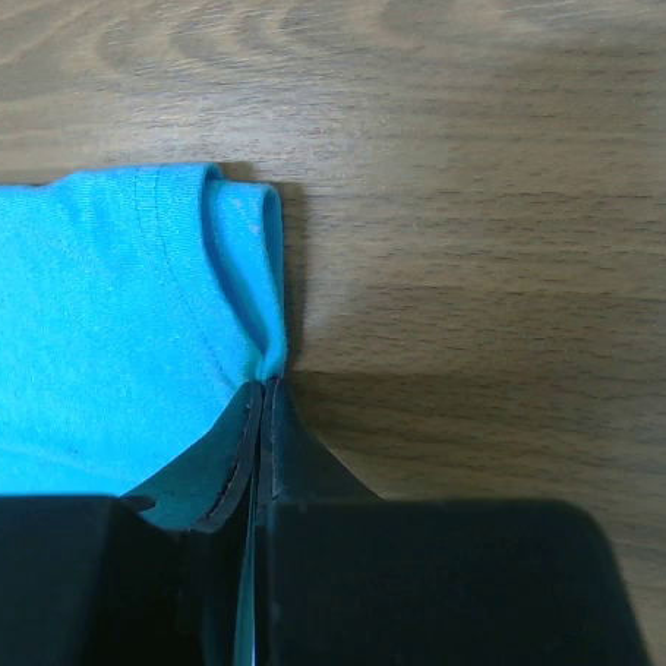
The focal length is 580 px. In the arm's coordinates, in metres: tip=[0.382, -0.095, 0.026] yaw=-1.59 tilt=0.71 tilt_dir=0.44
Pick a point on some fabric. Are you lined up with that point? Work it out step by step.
Fabric: pixel (22, 337)
Where the gripper would land, going straight down: (276, 384)
Gap right in the picture ≈ -0.082 m
Gap up in the picture ≈ 0.006 m
Picture right, in the arm's axes = (cos(yaw), sin(yaw)) = (cos(-1.59), sin(-1.59)) = (-0.019, -1.000)
Picture up, in the arm's axes = (-sin(yaw), cos(yaw)) = (1.000, -0.019)
Move = gap right × picture right + gap up × picture up = -0.082 × (-0.019, -1.000) + 0.006 × (1.000, -0.019) = (0.008, 0.082) m
New position = tip + move = (0.382, -0.095) + (0.008, 0.082) = (0.390, -0.013) m
Length of the move = √(0.008² + 0.082²) = 0.082 m
Lined up (within 0.02 m)? 0.082 ≥ 0.02, so no
